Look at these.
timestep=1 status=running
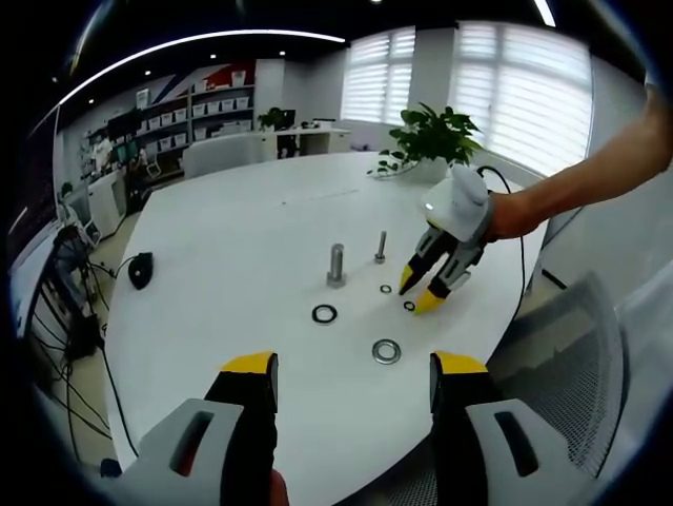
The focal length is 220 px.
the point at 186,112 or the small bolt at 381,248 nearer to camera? The small bolt at 381,248, it seems.
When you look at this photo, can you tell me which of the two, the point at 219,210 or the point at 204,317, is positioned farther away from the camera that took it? The farther one is the point at 219,210.
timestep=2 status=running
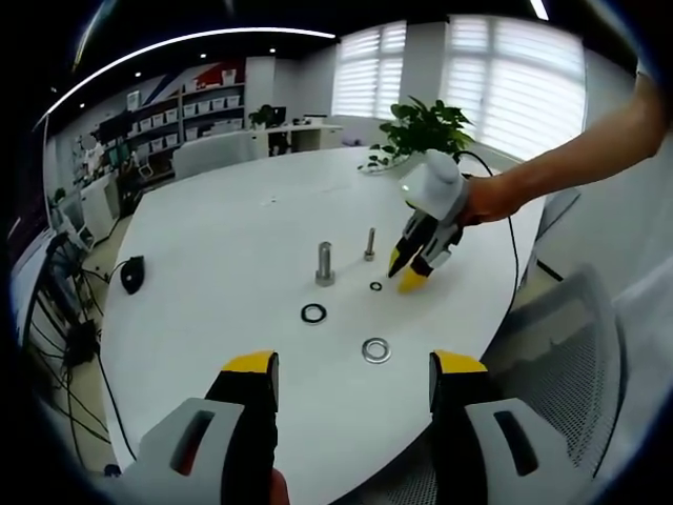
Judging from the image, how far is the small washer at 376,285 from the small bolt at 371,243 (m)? 0.08 m or so.
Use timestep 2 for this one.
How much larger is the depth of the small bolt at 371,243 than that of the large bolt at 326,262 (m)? About 0.06 m further away.
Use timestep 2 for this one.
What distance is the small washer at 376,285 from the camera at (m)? Estimated at 0.35 m.
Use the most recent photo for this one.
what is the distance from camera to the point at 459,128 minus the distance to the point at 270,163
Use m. Approximately -0.18 m.
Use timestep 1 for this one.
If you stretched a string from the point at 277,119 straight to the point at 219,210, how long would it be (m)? I'd say 2.92 m.
